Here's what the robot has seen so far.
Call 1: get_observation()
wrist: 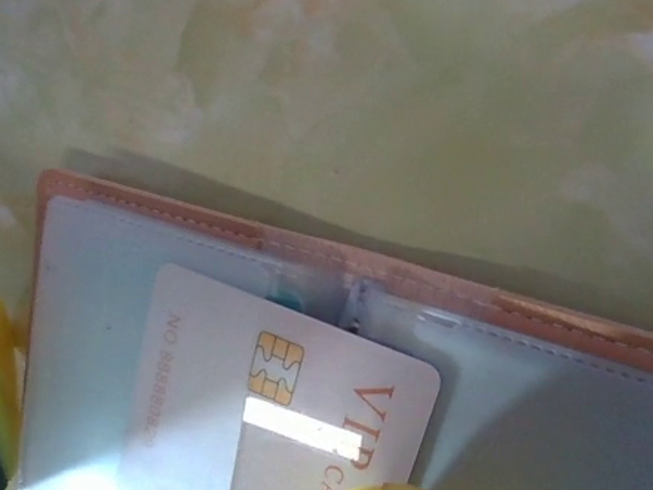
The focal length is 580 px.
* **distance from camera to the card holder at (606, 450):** 3.2 inches
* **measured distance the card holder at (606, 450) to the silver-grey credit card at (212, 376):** 2.8 inches
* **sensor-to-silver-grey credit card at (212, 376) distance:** 4.5 inches
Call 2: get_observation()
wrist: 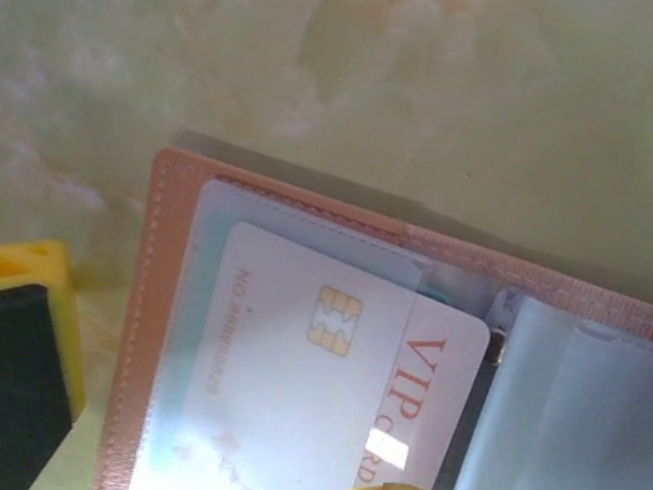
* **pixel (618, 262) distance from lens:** 3.6 inches
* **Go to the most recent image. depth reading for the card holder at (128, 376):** 5.4 inches
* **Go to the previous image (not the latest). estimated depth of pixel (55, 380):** 5.3 inches
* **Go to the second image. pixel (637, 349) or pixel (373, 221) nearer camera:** pixel (637, 349)
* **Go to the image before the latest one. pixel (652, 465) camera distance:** 3.1 inches
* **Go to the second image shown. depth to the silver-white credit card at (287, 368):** 4.5 inches
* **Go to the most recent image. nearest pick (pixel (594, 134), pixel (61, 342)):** pixel (594, 134)
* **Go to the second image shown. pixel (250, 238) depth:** 4.6 inches
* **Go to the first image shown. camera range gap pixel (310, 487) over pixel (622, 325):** 0.9 inches
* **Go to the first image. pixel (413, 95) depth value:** 3.9 inches
